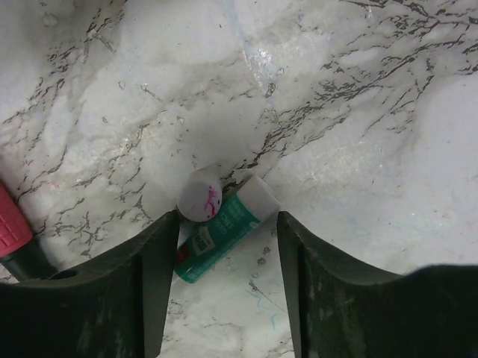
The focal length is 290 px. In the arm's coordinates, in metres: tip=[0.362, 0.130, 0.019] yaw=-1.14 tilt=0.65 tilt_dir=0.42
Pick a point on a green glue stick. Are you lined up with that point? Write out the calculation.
Green glue stick: at (241, 214)
Spot straight below the gripper: (229, 219)
Error right in the picture ≈ 0.006 m
Error up in the picture ≈ 0.007 m
Picture right, in the arm's axes = (cos(yaw), sin(yaw)) = (cos(-1.14), sin(-1.14)) = (0.418, -0.909)
Picture up, in the arm's axes = (-sin(yaw), cos(yaw)) = (0.909, 0.418)
Move = error right * picture right + error up * picture up = 0.006 * (0.418, -0.909) + 0.007 * (0.909, 0.418) = (0.009, -0.003) m
Goal = tip + move = (0.362, 0.130) + (0.009, -0.003) = (0.371, 0.127) m
Length of the move = sqrt(0.009^2 + (-0.003)^2) = 0.009 m
Lined up (within 0.02 m)? 0.009 < 0.02, so yes
